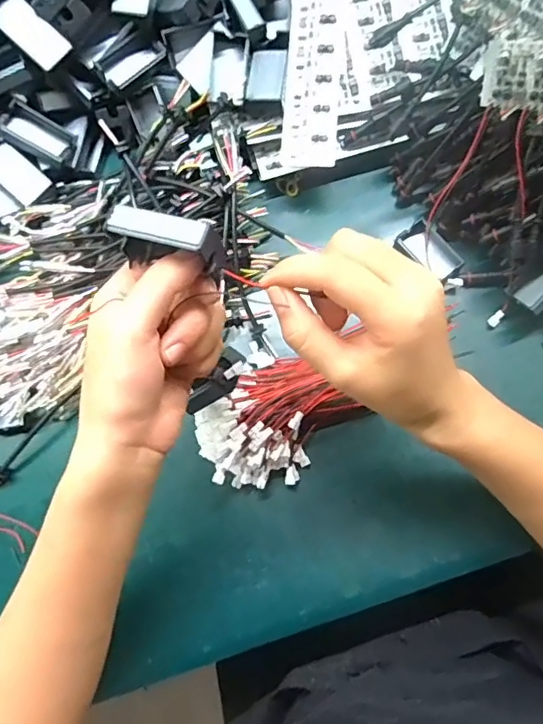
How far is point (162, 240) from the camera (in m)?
0.25
